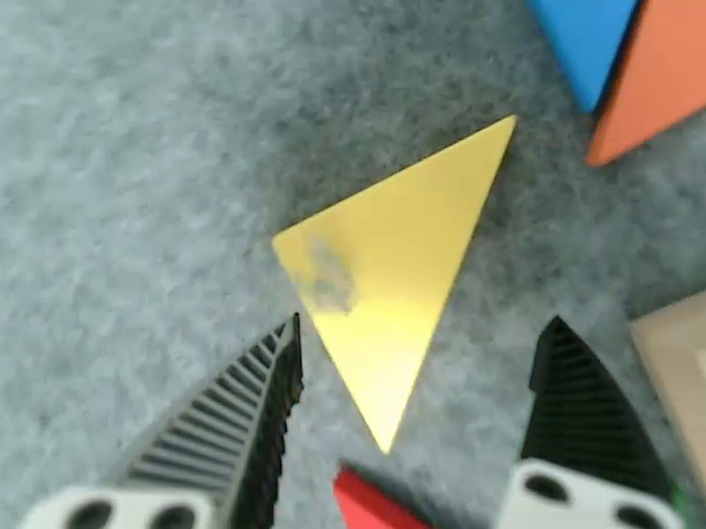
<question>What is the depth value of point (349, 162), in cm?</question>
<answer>approx. 14.3 centimeters</answer>
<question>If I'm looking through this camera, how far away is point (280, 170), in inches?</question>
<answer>approx. 5.8 inches</answer>
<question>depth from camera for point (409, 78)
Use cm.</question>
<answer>approx. 13.5 centimeters</answer>
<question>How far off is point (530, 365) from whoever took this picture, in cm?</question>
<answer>approx. 14.1 centimeters</answer>
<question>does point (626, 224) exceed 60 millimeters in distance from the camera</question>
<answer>yes</answer>
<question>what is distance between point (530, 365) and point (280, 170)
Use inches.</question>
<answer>approx. 3.6 inches</answer>
